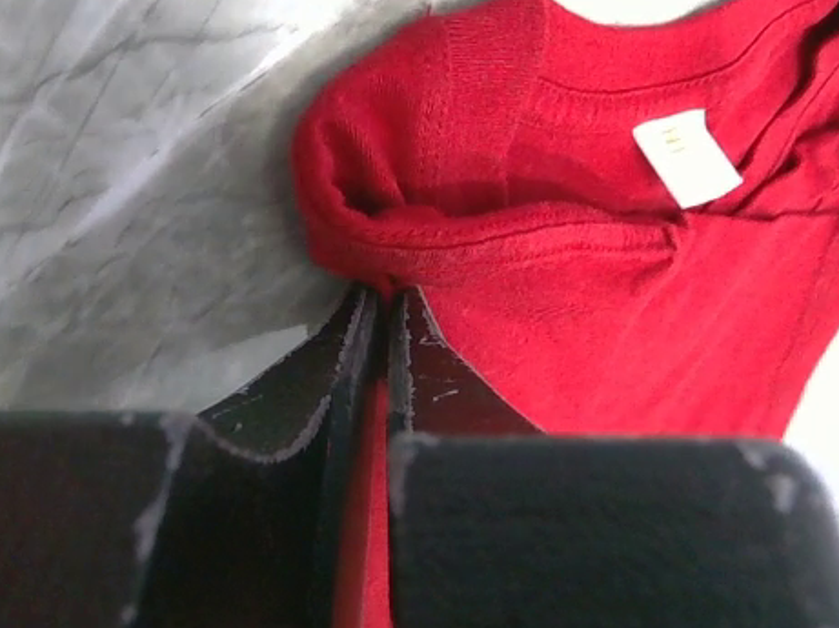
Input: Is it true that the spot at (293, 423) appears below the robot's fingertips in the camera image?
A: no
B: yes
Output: B: yes
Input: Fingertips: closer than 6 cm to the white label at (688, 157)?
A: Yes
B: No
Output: B: No
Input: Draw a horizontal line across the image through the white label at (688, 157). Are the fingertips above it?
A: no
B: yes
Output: A: no
